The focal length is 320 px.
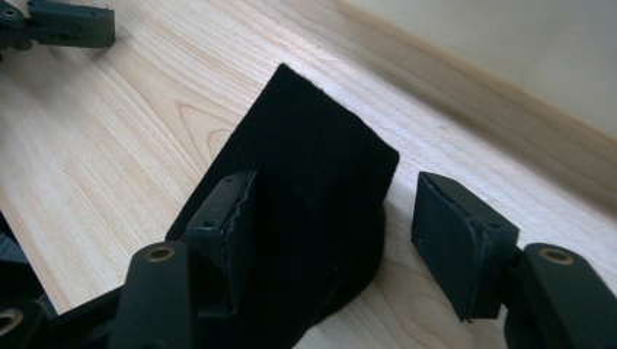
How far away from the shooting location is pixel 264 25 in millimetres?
166

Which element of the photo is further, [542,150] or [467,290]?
[542,150]

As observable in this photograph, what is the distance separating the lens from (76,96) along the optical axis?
20.2 cm

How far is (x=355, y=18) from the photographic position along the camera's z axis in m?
0.148

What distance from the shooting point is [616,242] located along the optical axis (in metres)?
0.100

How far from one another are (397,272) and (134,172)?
144mm

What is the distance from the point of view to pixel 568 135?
0.363ft

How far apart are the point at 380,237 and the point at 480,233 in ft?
0.188

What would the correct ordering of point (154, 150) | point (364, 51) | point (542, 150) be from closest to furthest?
point (542, 150), point (364, 51), point (154, 150)

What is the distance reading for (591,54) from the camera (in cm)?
7.9

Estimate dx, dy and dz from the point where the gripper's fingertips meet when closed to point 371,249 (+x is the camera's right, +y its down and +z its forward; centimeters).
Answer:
(1.6, 2.3, 1.0)

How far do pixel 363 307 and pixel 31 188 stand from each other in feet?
0.697

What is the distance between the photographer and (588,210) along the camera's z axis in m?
0.104

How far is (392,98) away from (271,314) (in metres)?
0.097

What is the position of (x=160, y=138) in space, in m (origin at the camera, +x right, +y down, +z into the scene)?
(-0.080, -0.019, 0.171)

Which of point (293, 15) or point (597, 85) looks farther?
point (293, 15)

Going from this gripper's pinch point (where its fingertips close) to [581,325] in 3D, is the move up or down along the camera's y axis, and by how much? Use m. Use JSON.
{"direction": "down", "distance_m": 0.016}

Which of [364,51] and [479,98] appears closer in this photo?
[479,98]

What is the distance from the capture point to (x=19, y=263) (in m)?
0.347

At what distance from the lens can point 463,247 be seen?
7.3cm

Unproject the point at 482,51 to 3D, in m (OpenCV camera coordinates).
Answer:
(0.061, -0.043, 0.109)

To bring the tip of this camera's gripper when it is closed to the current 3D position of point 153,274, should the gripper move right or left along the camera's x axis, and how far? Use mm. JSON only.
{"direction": "left", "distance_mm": 38}

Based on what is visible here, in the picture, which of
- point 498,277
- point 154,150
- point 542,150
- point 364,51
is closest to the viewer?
point 498,277

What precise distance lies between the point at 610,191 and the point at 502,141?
3.5 centimetres

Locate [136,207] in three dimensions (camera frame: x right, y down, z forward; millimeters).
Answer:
(-91, 17, 166)

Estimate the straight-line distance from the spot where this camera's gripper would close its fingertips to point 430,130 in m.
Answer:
0.049

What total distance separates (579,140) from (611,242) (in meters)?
0.035
